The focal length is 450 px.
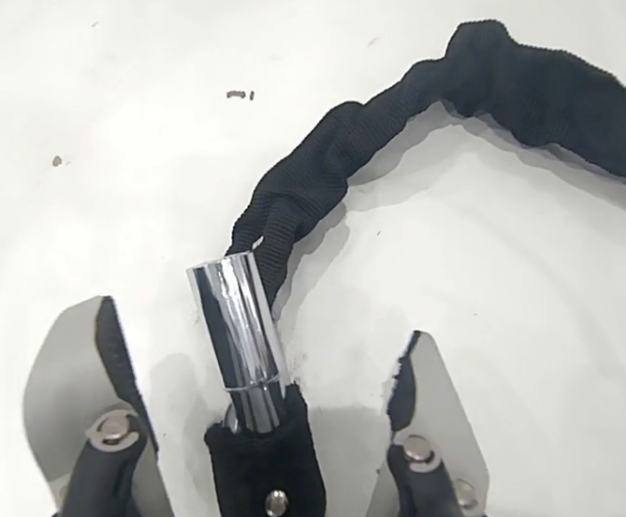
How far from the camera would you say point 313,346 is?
0.147 m

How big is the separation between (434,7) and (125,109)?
135 mm

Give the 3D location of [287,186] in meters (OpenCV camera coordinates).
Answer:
(-0.009, -0.023, 0.154)

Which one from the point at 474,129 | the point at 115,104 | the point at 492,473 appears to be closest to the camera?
the point at 492,473

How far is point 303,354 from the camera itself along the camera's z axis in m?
0.147

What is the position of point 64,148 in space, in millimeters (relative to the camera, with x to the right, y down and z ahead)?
(-109, -49, 196)

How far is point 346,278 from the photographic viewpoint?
0.156m

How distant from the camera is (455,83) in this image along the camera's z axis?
0.161 m

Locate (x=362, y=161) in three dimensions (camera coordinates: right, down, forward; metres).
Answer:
(0.016, -0.032, 0.162)

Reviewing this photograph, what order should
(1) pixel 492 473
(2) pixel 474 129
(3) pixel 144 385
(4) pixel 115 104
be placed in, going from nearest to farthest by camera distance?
(1) pixel 492 473, (3) pixel 144 385, (2) pixel 474 129, (4) pixel 115 104

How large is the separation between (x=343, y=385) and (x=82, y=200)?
13.1 centimetres

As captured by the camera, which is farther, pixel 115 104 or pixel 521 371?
pixel 115 104

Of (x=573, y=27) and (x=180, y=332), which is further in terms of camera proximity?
(x=573, y=27)

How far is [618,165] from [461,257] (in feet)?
0.180

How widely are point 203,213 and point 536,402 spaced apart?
5.16 inches

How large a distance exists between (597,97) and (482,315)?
0.238 ft

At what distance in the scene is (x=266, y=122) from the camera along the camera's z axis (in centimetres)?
18.9

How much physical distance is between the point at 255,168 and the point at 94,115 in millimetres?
83

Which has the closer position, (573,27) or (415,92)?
(415,92)

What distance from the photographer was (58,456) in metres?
0.079

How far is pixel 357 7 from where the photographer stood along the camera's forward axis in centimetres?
20.8

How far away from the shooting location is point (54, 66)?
218 millimetres

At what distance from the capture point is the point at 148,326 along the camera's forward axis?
157mm
